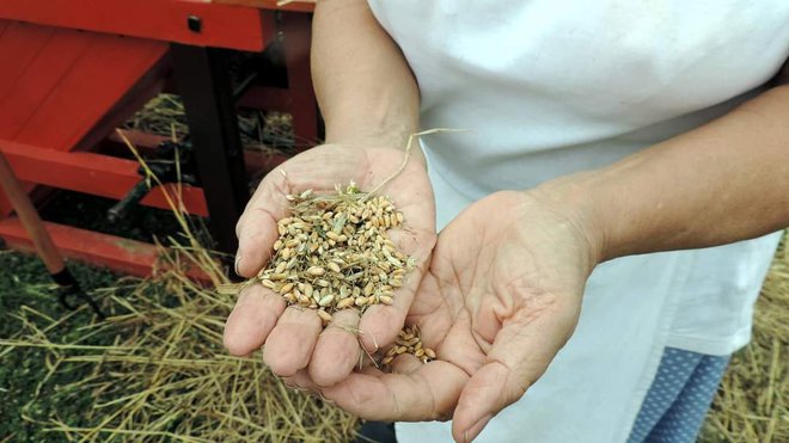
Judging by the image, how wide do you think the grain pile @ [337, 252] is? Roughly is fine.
7 centimetres
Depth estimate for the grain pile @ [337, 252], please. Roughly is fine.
53 centimetres
